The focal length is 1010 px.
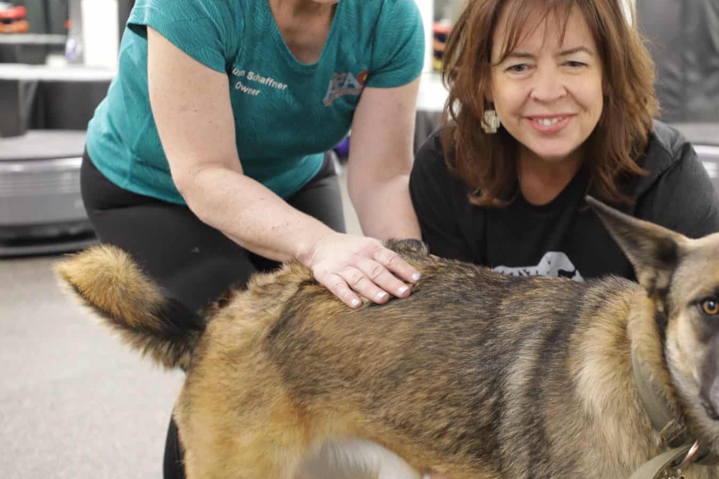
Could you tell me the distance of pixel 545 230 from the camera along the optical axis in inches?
74.3

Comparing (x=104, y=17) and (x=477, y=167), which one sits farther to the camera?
(x=104, y=17)

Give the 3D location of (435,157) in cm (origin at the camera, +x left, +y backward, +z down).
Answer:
(-15, -198, -16)

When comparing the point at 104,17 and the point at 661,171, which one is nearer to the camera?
the point at 661,171

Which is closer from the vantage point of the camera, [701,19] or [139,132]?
[139,132]

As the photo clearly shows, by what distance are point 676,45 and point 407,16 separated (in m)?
5.13

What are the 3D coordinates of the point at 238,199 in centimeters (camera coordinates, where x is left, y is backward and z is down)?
(21, -178, -7)

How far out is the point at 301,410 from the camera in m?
1.68

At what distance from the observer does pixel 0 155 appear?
5319mm

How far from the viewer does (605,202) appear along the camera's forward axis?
180 centimetres

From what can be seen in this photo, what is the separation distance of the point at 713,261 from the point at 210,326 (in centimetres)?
91

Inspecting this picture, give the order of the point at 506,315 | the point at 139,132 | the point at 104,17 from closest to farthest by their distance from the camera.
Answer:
1. the point at 506,315
2. the point at 139,132
3. the point at 104,17

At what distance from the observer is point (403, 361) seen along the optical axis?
161 cm

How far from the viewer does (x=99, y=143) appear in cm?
211

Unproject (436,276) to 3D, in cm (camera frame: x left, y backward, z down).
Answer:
(-13, -169, 6)

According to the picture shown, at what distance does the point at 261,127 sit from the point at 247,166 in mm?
124

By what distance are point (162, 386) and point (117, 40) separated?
15.8ft

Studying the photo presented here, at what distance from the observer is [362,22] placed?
194cm

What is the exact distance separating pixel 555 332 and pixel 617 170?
38cm

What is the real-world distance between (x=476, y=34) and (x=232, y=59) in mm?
452

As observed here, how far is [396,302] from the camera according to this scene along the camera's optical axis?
1.66 meters

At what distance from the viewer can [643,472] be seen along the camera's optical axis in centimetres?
135

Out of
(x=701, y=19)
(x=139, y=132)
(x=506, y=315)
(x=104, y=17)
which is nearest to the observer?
(x=506, y=315)
